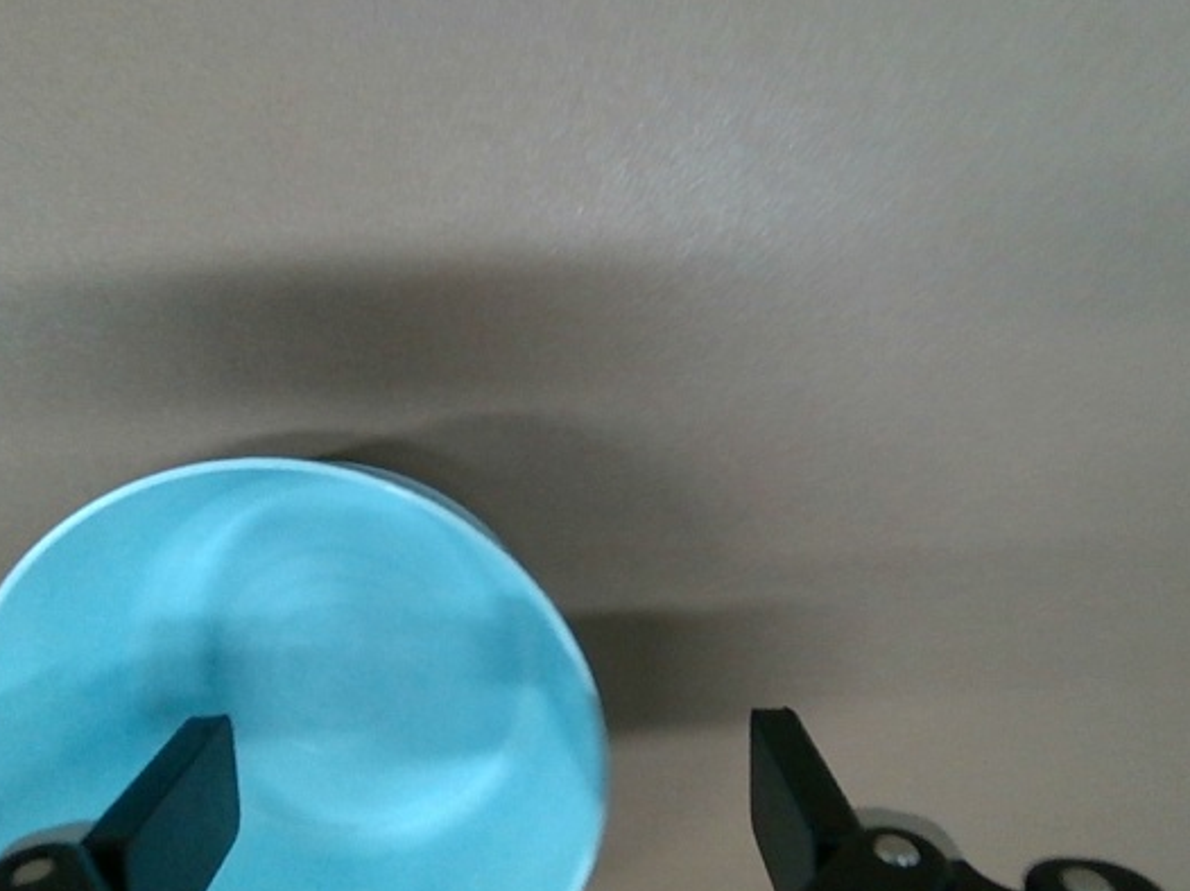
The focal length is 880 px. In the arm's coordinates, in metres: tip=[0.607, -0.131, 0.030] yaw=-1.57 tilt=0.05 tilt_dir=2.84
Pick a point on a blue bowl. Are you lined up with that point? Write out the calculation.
Blue bowl: at (277, 713)
Going straight down, the gripper lands at: (505, 661)
Gap right in the image ≈ -0.052 m
Gap up in the image ≈ -0.012 m
Image right, in the arm's axes = (cos(yaw), sin(yaw)) = (cos(-1.57), sin(-1.57)) = (0.001, -1.000)
Image up, in the arm's axes = (-sin(yaw), cos(yaw)) = (1.000, 0.001)
Move = gap right × image right + gap up × image up = -0.052 × (0.001, -1.000) + (-0.012) × (1.000, 0.001) = (-0.012, 0.052) m
New position = tip + move = (0.607, -0.131) + (-0.012, 0.052) = (0.595, -0.079) m
Length of the move = √((-0.012)² + 0.052²) = 0.053 m
Lined up (within 0.02 m)? 0.053 ≥ 0.02, so no
